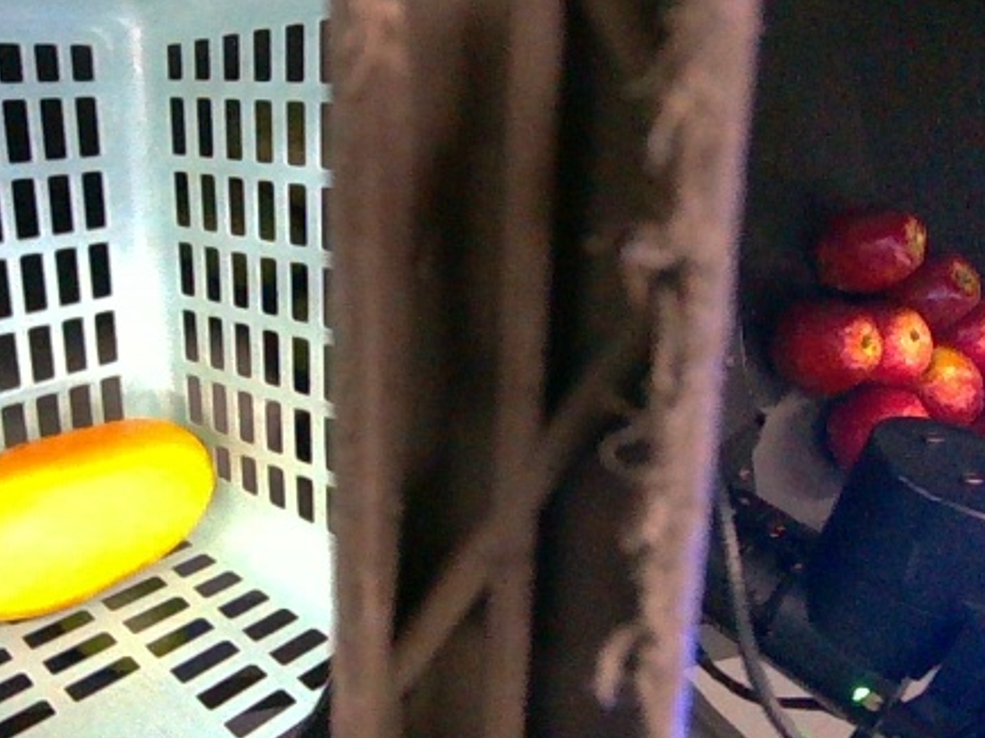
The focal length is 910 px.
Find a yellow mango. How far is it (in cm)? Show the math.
Position in the image: (62, 517)
Edge pixels: (32, 442), (91, 596)
Span in pixels = sqrt((91 - 32)^2 + (596 - 442)^2) = 165 px
Actual span: about 6.0 cm
Depth = focal length * actual span / span in pixels = 910 * 6.0 / 165 = 33.1 cm
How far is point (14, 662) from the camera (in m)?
0.29
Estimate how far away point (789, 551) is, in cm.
32.0
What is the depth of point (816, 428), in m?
0.72
